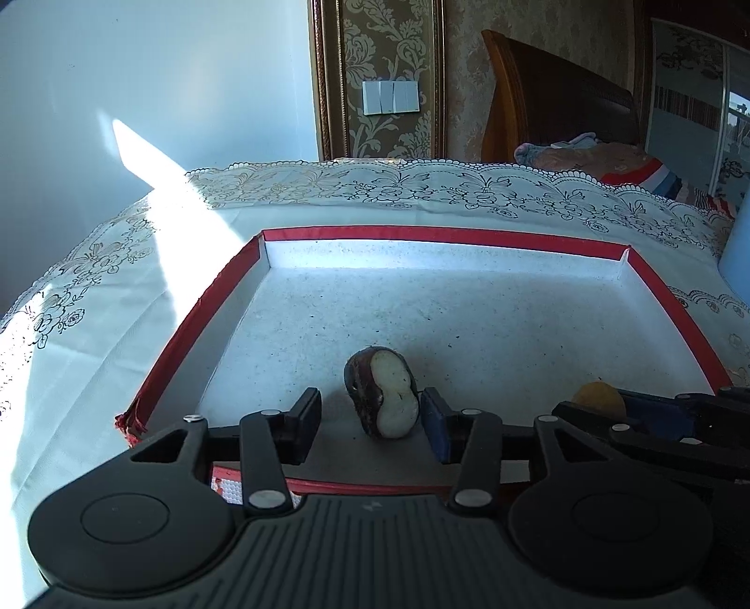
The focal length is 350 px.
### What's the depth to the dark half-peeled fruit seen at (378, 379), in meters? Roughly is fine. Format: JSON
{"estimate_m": 0.14}

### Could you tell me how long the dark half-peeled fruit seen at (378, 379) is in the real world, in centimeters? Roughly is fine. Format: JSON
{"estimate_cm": 4}

